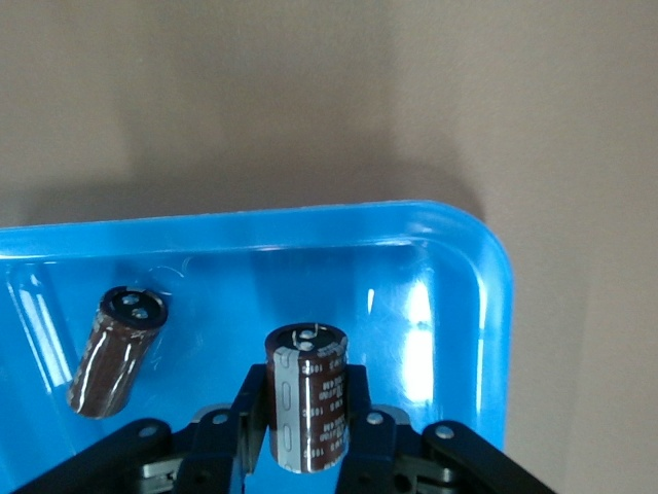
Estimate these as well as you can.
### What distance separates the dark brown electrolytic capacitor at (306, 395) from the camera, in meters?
Approx. 0.130 meters.

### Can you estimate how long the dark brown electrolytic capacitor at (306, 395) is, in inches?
Approx. 2.0 inches.

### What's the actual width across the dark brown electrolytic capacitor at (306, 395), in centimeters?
Approx. 2.7 centimeters.

